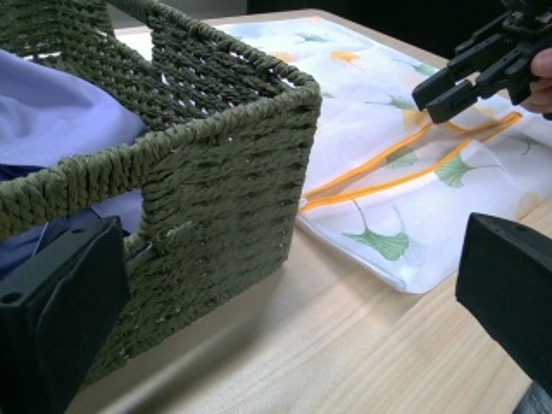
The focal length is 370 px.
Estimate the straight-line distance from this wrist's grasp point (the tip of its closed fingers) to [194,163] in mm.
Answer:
46

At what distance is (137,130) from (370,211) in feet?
0.579

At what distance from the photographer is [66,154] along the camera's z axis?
0.167 m

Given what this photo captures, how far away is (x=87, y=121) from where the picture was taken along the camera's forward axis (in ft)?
0.666

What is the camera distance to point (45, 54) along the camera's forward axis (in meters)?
0.389

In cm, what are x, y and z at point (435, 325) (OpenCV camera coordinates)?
(9.3, 6.9, 22.3)

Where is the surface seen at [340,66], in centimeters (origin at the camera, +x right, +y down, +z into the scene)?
(8.8, -19.2, 51.4)

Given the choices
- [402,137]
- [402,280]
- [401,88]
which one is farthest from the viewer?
[401,88]

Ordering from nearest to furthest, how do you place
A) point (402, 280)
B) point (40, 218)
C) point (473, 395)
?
point (40, 218), point (473, 395), point (402, 280)

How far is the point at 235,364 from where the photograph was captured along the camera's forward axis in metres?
0.187

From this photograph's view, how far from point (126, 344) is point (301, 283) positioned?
106 mm

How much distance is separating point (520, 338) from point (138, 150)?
10.8 centimetres

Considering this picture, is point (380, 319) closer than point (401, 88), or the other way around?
point (380, 319)

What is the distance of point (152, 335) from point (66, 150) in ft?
0.322

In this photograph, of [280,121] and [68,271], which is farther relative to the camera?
[280,121]

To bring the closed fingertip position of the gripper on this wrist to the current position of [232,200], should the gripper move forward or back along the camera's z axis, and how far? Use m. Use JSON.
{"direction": "forward", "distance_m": 0.052}

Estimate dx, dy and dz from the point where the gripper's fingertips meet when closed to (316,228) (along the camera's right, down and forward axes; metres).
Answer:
(0.024, 0.009, 0.150)

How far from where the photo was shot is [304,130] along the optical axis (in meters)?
0.169

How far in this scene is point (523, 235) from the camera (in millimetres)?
81

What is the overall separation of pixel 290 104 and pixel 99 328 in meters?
0.108

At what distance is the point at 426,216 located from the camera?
295mm

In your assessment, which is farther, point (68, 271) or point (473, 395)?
point (473, 395)

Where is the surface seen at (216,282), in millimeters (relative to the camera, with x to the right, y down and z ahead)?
(-31, 39, 192)

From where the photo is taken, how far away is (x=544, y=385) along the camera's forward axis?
71 millimetres

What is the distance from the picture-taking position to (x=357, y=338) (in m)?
0.208

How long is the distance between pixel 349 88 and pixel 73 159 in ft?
1.340

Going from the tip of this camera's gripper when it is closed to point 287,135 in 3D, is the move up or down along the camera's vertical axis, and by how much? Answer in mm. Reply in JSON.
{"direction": "up", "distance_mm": 38}
